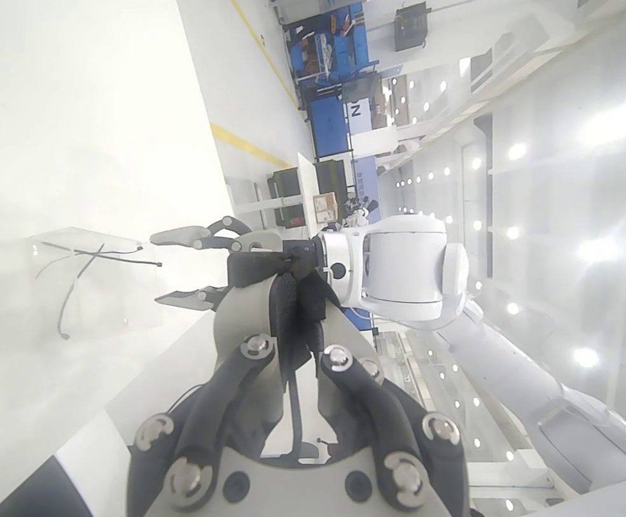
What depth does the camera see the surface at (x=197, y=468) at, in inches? 2.2in
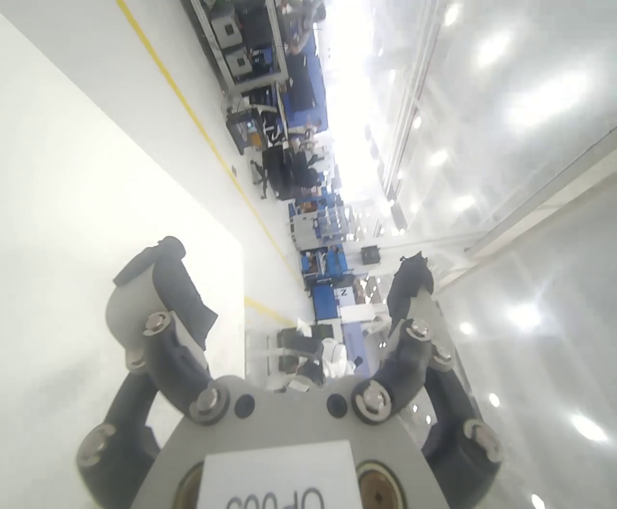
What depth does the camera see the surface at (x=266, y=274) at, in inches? 136.6in
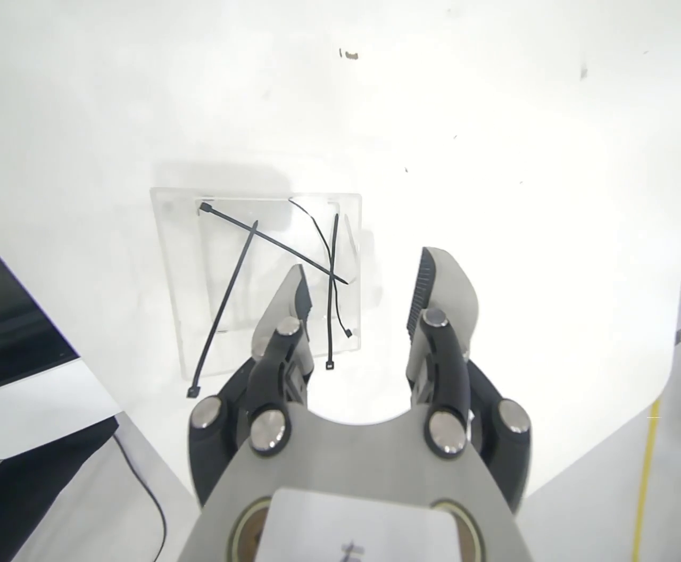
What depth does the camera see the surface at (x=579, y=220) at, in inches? 9.2in
